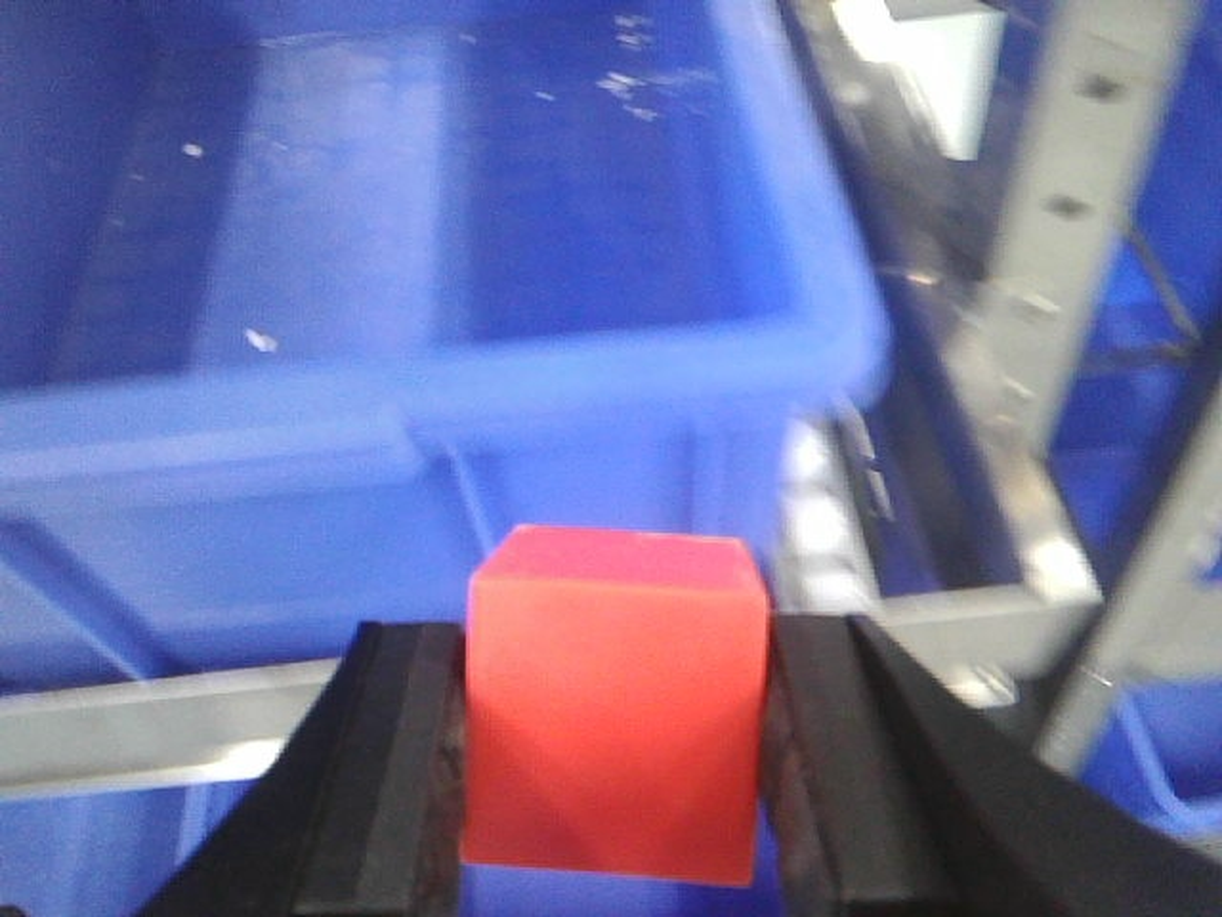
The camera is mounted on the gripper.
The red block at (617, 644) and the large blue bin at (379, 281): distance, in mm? Roughly 419 mm.
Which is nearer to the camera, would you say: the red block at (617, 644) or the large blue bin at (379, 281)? The red block.
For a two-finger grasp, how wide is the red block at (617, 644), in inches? Roughly 1.3 in.
